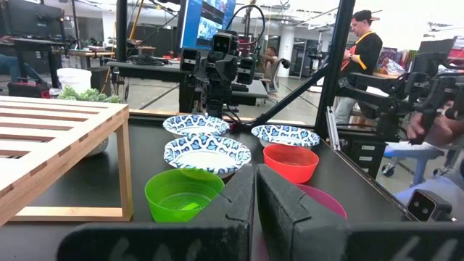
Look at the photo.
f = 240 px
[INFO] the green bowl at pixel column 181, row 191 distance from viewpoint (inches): 15.7
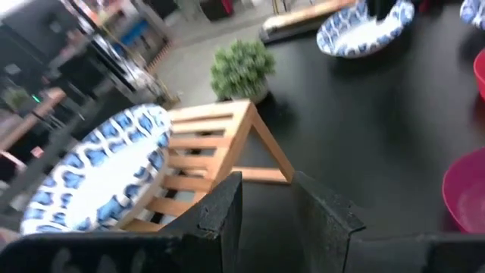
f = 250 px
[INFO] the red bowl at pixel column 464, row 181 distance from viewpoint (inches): 10.7
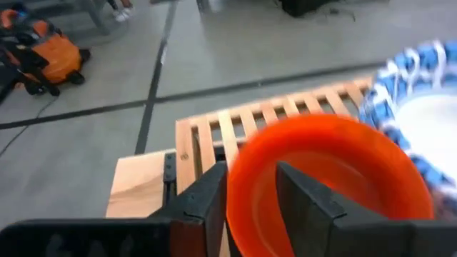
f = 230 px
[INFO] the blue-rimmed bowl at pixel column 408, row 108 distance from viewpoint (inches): 8.8
